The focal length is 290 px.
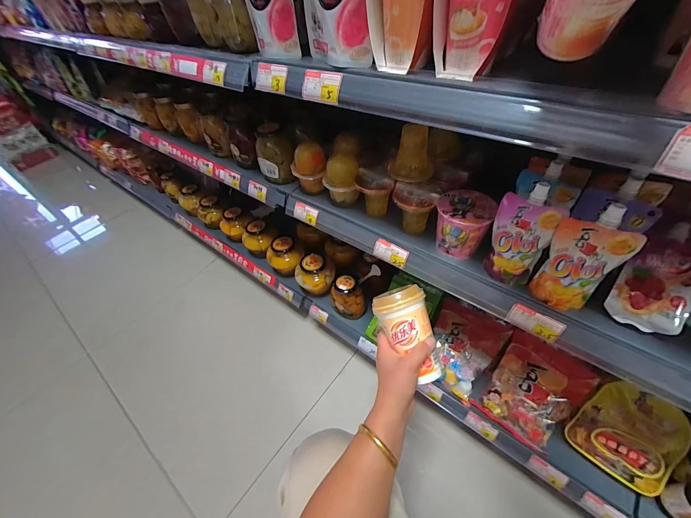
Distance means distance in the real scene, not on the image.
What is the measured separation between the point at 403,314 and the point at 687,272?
385mm

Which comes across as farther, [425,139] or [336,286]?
[336,286]

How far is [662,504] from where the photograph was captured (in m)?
0.568

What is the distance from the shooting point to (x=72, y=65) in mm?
1706

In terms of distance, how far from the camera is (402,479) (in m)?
0.755

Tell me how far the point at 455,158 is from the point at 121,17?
1012 millimetres

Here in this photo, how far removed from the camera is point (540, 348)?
686 mm

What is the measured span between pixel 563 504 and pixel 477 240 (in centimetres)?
73.4

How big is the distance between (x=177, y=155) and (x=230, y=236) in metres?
0.339

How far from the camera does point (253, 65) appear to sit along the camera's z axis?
534mm

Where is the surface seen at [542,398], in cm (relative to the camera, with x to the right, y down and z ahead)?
(44.5, 31.5, 66.0)

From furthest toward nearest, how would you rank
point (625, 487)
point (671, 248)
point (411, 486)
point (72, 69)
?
point (72, 69)
point (411, 486)
point (625, 487)
point (671, 248)

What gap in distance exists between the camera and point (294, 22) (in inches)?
18.23

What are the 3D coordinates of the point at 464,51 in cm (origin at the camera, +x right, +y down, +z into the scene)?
(13.7, -23.9, 33.9)

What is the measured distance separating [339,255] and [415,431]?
575 millimetres

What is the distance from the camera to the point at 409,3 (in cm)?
34.8

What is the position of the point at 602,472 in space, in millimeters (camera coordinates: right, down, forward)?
(540, 451, 615)

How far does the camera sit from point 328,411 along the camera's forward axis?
3.089 ft

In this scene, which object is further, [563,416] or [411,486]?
[411,486]

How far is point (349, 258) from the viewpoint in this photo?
1.060 metres

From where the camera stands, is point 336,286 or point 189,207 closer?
point 336,286

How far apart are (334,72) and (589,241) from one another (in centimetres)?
42.1

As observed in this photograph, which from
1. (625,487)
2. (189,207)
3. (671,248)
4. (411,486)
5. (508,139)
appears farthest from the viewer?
(189,207)
